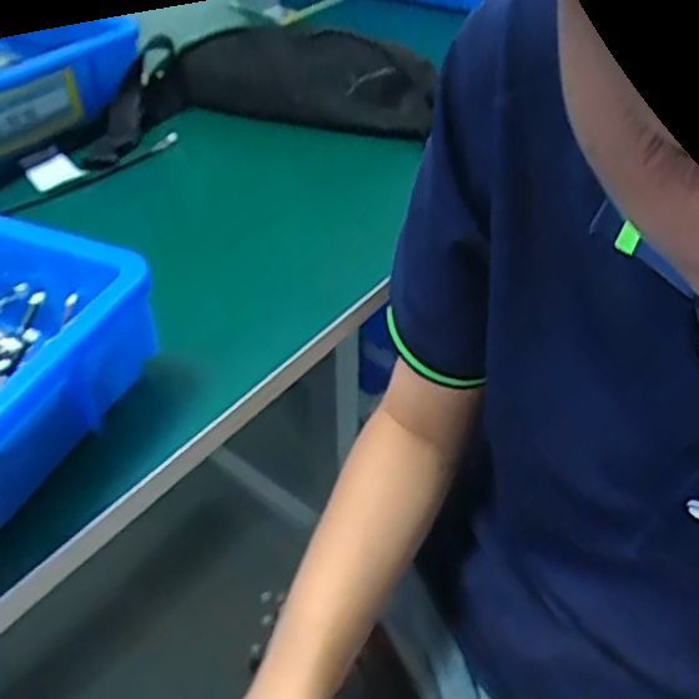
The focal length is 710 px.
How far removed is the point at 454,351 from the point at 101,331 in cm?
18.3

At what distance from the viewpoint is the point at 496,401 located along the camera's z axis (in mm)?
360

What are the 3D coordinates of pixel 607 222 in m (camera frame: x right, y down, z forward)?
(0.097, -0.047, 0.265)

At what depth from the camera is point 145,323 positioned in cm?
39.3

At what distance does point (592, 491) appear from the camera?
35.3cm

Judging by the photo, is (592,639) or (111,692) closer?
(592,639)

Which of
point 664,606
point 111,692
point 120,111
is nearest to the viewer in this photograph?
point 664,606

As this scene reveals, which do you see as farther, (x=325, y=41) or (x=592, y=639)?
(x=325, y=41)

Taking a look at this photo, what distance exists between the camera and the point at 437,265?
1.157 ft

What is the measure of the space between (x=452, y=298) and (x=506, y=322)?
1.40 inches

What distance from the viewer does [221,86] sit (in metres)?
0.651

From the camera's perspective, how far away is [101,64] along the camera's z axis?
0.663 meters

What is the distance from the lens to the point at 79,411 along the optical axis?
14.44 inches

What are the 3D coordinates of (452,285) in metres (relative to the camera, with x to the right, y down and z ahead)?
(0.051, -0.032, 0.352)

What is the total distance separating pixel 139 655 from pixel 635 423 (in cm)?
91.2

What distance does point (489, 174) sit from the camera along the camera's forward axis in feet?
0.998

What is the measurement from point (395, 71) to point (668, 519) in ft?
1.593

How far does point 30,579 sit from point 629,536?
0.291m

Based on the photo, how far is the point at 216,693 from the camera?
42.64 inches

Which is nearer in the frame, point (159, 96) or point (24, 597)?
point (24, 597)

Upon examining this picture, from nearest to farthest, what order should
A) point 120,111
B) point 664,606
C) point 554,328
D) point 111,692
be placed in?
point 554,328 < point 664,606 < point 120,111 < point 111,692

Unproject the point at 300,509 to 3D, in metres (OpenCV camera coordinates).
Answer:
(-0.071, 0.232, 1.024)

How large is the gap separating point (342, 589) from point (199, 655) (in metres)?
0.785
